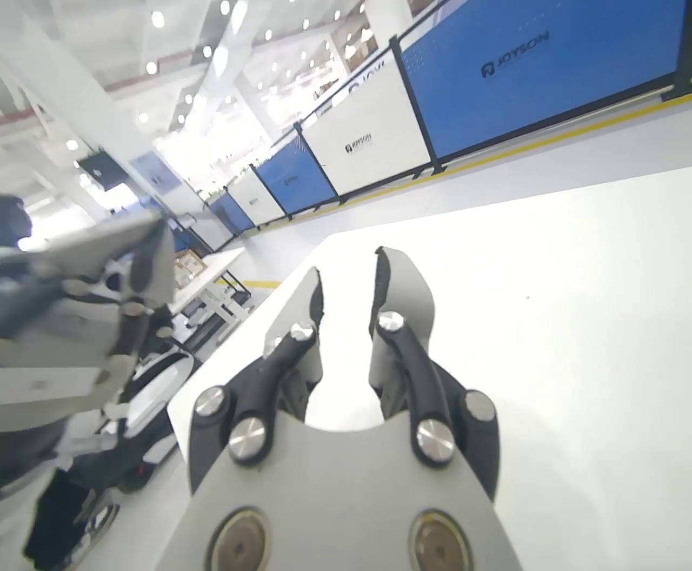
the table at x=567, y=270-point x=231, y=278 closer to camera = The table at x=567, y=270.
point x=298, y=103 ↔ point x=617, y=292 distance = 21.1 ft.
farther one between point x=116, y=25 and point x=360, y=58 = Point x=360, y=58.
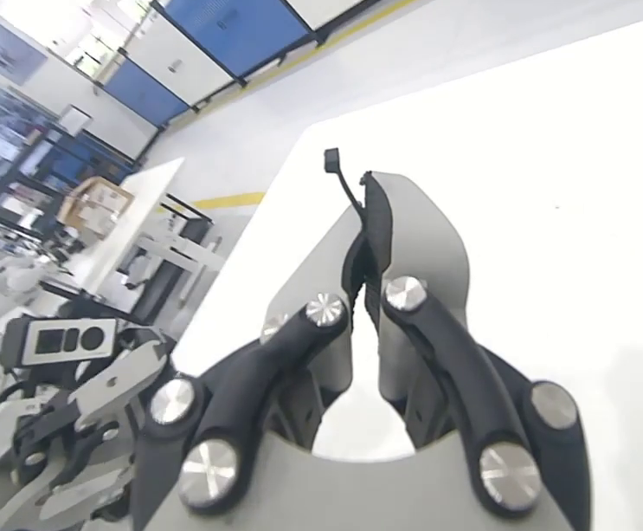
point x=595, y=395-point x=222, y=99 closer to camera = Point x=595, y=395.
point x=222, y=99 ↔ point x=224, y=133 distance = 2.8 ft.
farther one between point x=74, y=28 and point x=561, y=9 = Point x=74, y=28.
